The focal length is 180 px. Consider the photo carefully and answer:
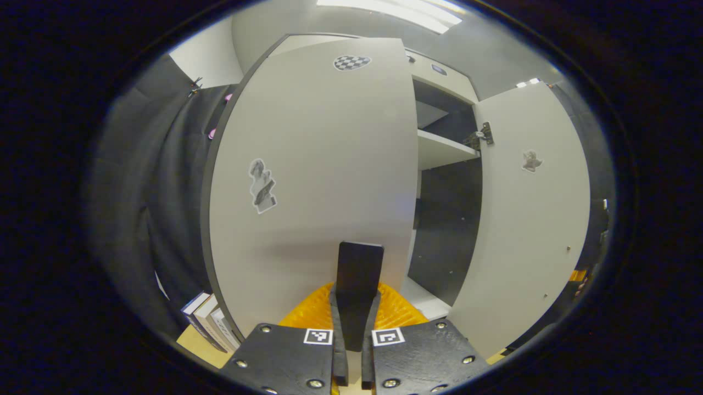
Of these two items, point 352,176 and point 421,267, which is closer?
point 352,176

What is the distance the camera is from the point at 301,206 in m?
0.166

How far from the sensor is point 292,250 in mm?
162

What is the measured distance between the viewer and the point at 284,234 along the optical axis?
0.161 meters

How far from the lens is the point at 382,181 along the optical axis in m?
0.189

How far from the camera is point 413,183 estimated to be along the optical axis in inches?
7.88

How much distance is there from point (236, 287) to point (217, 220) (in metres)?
0.088

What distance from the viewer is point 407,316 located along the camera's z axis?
77 mm

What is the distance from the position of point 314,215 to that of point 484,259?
362 mm

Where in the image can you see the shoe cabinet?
(439, 150)

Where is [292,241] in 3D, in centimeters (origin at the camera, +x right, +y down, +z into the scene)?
(-5.8, 4.5, 16.2)

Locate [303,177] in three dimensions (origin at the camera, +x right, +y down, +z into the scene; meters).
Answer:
(-0.049, -0.027, 0.171)

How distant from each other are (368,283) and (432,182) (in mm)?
479

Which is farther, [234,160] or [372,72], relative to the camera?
[372,72]

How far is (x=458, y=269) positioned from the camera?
0.358 m

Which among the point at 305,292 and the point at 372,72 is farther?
the point at 372,72

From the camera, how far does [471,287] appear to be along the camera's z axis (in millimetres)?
290

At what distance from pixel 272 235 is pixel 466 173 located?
439mm
